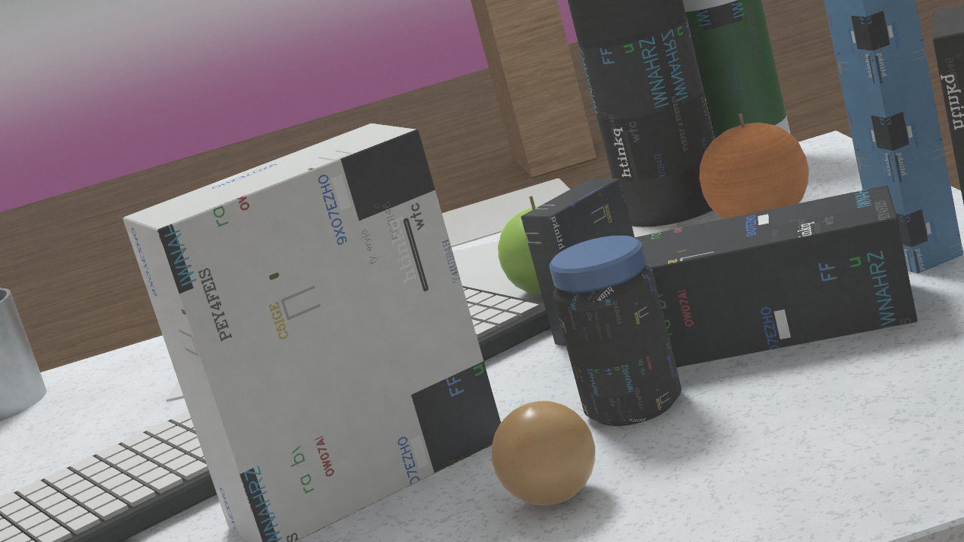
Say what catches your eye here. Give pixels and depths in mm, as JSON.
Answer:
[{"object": "jar", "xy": [614, 330], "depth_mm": 968}]

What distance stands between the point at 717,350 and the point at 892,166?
16.9cm

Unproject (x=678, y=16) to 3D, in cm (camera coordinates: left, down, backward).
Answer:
(-15.3, -19.8, -130.7)

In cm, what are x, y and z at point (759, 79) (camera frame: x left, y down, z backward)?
(-22.7, -15.7, -137.7)

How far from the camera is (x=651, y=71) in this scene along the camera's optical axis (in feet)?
4.27

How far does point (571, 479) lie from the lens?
2.934ft

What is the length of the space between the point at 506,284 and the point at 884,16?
382mm

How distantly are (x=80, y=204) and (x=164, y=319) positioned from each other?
182.60 inches

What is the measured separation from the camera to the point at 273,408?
37.08 inches

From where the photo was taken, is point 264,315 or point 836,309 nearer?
point 264,315

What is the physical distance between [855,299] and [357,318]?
30.6cm

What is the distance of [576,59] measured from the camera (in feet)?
18.20

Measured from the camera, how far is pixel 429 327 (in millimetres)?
985

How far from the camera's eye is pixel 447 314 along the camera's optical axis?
3.246 ft

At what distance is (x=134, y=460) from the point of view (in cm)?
110.1

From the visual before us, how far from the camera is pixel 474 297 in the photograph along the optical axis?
48.69 inches

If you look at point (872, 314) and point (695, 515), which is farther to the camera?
point (872, 314)

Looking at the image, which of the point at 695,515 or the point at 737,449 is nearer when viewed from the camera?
the point at 695,515
